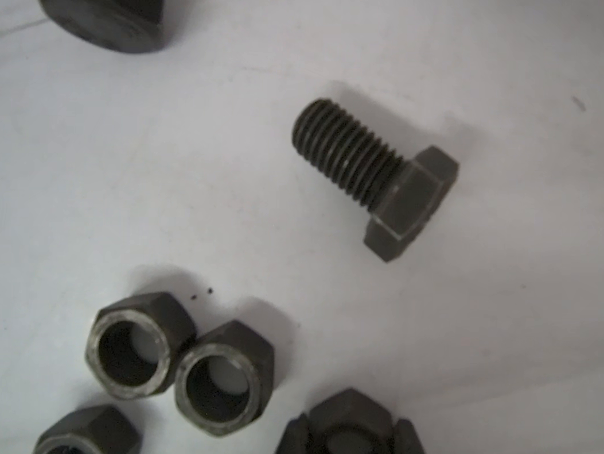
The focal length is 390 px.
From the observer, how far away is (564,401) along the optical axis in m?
0.088

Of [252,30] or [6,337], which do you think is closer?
[252,30]

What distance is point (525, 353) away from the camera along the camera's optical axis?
88mm

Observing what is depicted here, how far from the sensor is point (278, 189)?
0.095 m

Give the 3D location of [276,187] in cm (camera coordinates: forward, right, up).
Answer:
(9.5, -0.6, 0.9)

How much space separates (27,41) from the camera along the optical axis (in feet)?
0.336

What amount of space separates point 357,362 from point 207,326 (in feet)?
0.129

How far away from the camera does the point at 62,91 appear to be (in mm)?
102

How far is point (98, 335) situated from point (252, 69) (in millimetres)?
67

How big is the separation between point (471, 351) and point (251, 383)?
0.053 metres

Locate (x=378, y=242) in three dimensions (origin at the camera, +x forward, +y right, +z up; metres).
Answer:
(0.076, 0.016, -0.003)

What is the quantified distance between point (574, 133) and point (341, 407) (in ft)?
0.266

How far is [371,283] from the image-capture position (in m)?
0.093

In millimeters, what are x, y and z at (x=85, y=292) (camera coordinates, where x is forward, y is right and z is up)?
(107, -55, -16)

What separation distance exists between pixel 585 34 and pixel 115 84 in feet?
0.363

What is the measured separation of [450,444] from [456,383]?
15 mm

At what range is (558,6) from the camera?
3.13 inches

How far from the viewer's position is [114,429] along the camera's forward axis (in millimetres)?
104

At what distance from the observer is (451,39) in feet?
0.276

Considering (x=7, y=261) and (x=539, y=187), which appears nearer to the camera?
(x=539, y=187)
